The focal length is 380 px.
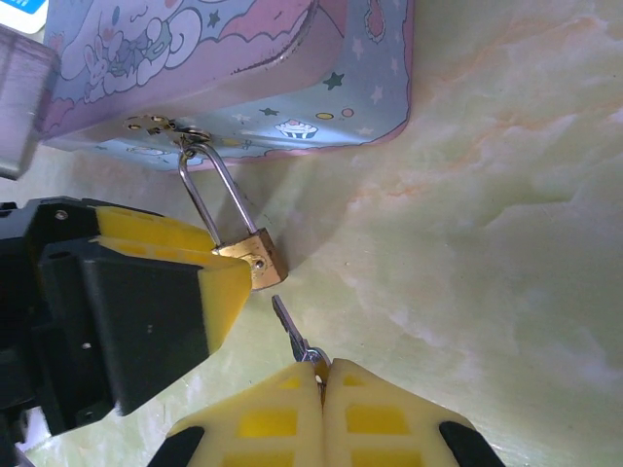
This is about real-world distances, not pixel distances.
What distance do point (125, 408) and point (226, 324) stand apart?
0.043 meters

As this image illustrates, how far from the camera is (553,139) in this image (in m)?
0.126

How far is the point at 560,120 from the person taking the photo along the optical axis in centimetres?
12.5

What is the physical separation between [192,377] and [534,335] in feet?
0.564

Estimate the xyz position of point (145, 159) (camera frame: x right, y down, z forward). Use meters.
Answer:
(-0.093, -0.041, 0.208)

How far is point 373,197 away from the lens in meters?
0.161

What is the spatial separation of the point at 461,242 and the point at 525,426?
0.063 meters

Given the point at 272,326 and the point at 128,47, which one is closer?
the point at 128,47

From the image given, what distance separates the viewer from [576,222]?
0.392ft

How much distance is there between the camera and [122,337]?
12.1 cm

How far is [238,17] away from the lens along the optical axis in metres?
0.109

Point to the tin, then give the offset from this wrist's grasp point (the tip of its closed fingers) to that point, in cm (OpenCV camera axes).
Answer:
(292, 78), offset (-0.8, -8.1, 1.5)

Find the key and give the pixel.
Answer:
(287,324)

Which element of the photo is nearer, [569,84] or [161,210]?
[569,84]

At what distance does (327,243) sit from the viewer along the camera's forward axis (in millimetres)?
171

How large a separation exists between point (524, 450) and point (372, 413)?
0.270 feet

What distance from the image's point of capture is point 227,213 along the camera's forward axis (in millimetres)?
210

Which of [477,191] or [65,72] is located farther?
[65,72]

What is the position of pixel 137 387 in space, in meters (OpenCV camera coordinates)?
(-0.060, 0.052, 0.128)
